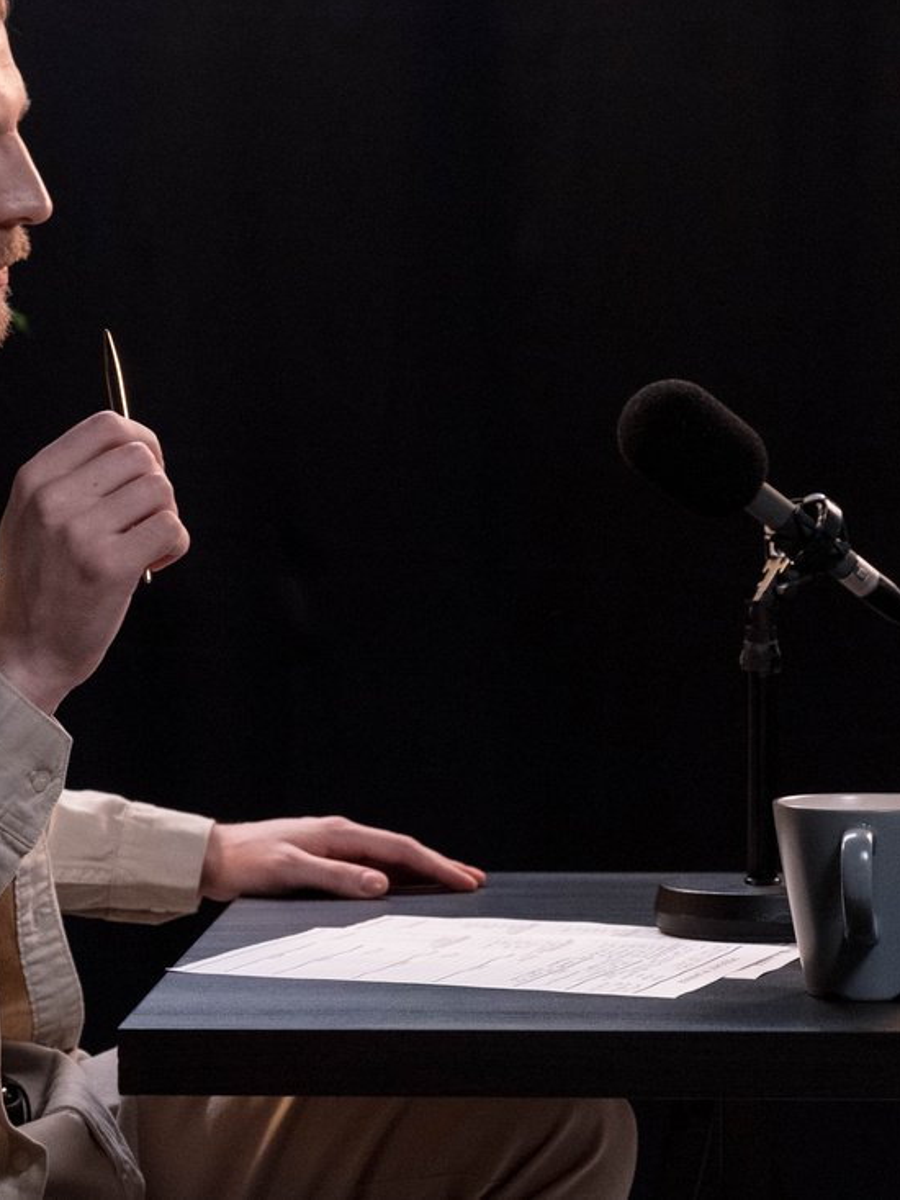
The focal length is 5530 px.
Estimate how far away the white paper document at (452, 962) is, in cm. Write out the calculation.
Opposite edges: (180, 970), (798, 955)
Real size ≈ 32.1 cm
Size in pixels = sqrt((798 - 180)^2 + (970 - 955)^2) = 618 px
Distance from the camera = focal length * real size / size in pixels = 5530 * 32.1 / 618 = 287.2 cm
